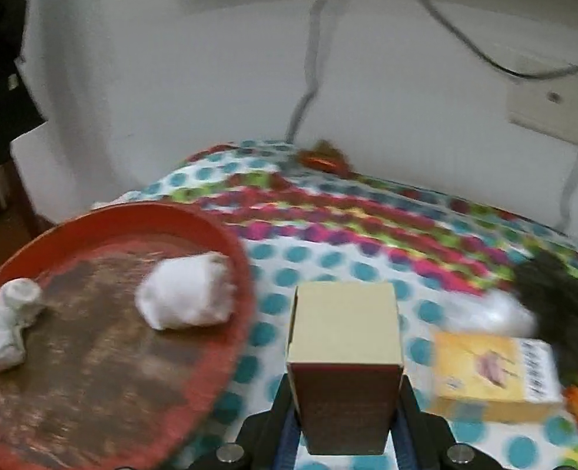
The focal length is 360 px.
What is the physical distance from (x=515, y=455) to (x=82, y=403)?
1.009ft

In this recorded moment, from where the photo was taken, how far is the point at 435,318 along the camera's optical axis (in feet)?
0.866

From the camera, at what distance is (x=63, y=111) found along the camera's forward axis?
92.0 cm

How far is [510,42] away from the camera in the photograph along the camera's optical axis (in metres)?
0.288

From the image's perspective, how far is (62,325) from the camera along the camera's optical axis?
289mm

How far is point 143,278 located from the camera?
333 millimetres

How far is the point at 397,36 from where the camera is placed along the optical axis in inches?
14.20

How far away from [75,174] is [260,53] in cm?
91.1

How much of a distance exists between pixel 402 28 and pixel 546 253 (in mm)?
288

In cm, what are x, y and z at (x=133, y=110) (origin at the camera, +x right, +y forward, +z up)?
(-34.2, 70.8, 27.7)

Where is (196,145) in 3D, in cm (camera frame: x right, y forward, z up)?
(-17.5, 65.0, 16.8)

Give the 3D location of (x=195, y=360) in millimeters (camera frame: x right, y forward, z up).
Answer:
(-71, 250, -90)

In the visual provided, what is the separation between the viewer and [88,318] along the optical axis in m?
0.295

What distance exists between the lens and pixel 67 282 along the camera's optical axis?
0.340 meters

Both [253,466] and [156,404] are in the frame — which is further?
[156,404]

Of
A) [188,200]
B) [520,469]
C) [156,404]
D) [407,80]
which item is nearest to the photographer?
[520,469]

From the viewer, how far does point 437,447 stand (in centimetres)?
6.8

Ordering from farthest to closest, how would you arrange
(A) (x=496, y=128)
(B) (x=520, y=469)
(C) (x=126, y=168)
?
1. (C) (x=126, y=168)
2. (A) (x=496, y=128)
3. (B) (x=520, y=469)

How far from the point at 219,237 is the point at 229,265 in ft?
0.132

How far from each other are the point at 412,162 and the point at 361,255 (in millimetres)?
174

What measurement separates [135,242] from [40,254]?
0.124 meters

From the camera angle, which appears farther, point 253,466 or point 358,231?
point 358,231

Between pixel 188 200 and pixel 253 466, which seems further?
pixel 188 200
